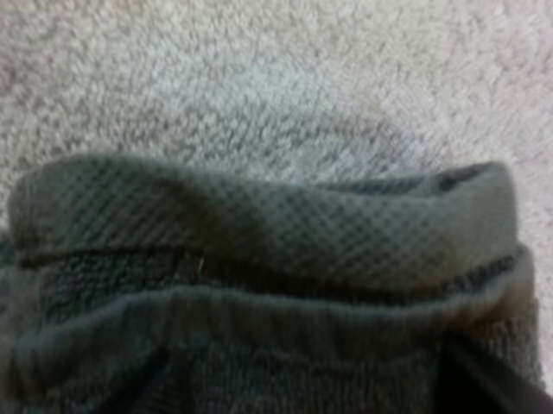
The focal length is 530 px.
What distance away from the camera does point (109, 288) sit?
4.21 inches

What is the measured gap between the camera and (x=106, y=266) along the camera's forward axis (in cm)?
10.7

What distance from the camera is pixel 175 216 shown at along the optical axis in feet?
0.349

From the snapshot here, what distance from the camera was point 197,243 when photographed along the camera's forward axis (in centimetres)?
10.6

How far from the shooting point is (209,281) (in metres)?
0.107

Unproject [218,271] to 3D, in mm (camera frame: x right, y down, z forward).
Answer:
(-14, 11, 106)

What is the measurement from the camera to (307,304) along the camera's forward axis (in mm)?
102

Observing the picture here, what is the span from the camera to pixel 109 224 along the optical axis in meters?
0.107

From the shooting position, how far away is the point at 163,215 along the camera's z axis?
107 mm

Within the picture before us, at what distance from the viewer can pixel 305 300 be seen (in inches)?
4.02

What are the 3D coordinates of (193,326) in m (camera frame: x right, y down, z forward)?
(-0.019, 0.022, 0.106)
